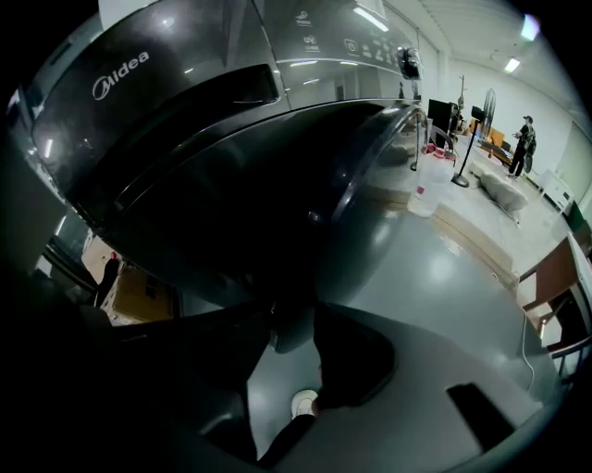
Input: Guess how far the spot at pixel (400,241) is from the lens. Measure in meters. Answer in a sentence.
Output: The range from the camera to the spot at pixel (400,241) is 0.744 m.
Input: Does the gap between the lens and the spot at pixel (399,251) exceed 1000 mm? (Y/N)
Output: N
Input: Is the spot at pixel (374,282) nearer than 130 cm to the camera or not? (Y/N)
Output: Y
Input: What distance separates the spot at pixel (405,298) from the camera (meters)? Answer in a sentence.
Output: The depth of the spot at pixel (405,298) is 0.555 m.
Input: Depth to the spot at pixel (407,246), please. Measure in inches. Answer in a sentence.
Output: Measured from the camera, the spot at pixel (407,246) is 28.2 in away.
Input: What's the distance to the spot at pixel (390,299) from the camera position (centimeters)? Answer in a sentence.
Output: Along the camera's viewing axis, the spot at pixel (390,299) is 58.0 cm out.
